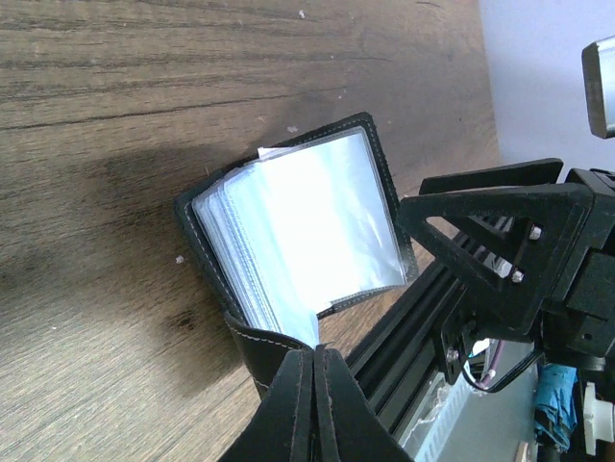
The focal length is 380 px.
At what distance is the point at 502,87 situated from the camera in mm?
600

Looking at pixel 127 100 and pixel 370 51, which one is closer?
pixel 127 100

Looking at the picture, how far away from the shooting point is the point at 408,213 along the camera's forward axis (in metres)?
0.192

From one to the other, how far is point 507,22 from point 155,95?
605 millimetres

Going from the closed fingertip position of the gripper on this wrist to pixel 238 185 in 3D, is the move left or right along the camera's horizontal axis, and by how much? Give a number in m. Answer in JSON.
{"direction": "left", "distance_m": 0.029}

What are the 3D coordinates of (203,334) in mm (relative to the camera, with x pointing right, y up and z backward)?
(-51, -47, -176)

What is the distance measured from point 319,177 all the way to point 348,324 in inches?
4.52

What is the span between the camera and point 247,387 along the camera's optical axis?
19.4 centimetres

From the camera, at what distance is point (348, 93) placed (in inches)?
10.85

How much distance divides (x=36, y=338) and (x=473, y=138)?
0.507m

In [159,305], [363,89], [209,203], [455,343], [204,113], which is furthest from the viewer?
[455,343]

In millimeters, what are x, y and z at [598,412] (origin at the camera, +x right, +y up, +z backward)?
(864, -535, -1122)

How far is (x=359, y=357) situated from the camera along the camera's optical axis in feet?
0.906

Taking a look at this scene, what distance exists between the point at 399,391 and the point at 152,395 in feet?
0.720

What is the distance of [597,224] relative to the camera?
0.471 ft

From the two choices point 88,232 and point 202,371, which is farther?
point 202,371

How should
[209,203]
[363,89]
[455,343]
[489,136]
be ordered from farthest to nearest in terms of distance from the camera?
[489,136]
[455,343]
[363,89]
[209,203]

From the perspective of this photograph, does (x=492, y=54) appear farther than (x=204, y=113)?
Yes

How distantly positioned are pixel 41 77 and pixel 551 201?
19.5 centimetres

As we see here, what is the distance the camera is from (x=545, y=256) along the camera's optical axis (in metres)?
0.154

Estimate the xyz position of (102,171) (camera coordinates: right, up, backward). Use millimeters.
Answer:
(-81, 24, -145)

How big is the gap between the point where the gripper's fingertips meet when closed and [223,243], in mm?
64

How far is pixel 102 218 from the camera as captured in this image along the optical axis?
0.144 metres

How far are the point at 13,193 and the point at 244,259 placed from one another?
0.261ft

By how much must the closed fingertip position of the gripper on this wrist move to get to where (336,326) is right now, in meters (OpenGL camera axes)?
(0.017, -0.028, -0.159)

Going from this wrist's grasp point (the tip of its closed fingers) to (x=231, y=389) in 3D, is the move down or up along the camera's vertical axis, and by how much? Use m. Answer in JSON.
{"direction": "down", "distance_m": 0.042}

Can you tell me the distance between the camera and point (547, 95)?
0.568m
